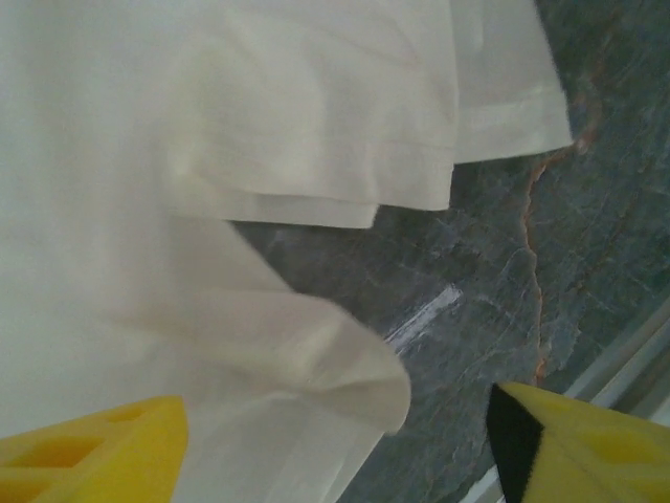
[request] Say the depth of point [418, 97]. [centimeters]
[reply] 16 cm.
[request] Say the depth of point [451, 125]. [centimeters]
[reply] 16 cm.
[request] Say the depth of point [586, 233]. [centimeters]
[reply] 17 cm.
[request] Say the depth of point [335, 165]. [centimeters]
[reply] 15 cm.
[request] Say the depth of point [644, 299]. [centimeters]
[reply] 18 cm.
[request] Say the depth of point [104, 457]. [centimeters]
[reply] 7 cm.
